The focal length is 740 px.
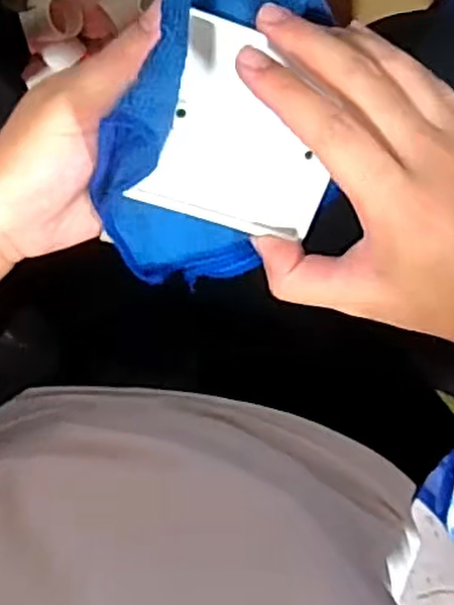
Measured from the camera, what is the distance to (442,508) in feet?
2.440

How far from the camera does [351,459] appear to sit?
45.3 centimetres

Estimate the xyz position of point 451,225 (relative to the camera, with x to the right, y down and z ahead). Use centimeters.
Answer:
(8.3, -3.0, 27.7)

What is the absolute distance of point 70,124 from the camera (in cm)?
28.5

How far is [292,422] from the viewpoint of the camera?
43.3 cm

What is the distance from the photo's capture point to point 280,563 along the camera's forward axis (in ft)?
1.033

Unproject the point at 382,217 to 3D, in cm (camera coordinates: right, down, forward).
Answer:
(5.7, -3.2, 27.0)

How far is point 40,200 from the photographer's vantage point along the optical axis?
30.4cm

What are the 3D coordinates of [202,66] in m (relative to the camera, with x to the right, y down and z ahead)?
(-0.011, -0.100, 0.298)

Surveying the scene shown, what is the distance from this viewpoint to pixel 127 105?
0.829 ft

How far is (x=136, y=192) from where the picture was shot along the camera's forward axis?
0.318 metres

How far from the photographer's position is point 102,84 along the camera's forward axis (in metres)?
0.281
